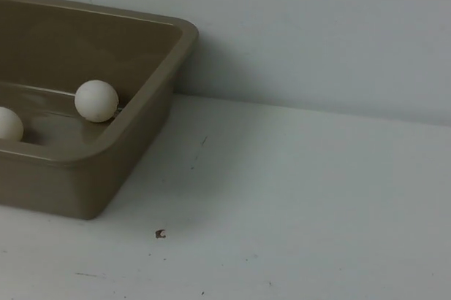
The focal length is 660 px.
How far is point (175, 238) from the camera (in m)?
0.53
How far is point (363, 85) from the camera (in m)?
0.65
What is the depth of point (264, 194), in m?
0.57
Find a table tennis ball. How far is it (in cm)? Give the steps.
Pixel: (96, 95)
Endpoints: (86, 119), (105, 82)
Span in the image = sqrt((105 - 86)^2 + (119 - 82)^2) = 42 px
True span: about 3.9 cm
Depth = focal length * true span / span in the image = 660 * 3.9 / 42 = 61.3 cm
